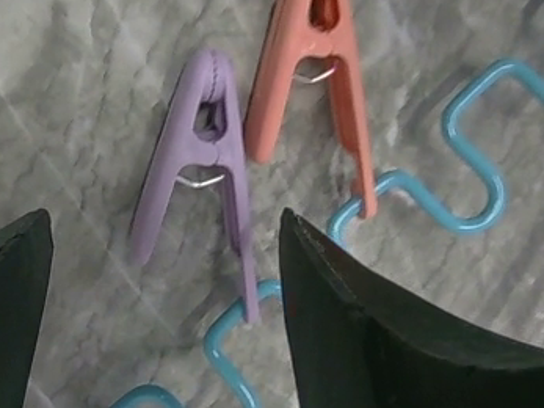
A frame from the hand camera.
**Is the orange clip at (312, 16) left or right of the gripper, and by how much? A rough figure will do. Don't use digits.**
Right by four centimetres

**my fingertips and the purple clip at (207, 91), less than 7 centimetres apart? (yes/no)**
Yes

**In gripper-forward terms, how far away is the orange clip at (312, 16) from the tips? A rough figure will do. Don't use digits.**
Five centimetres

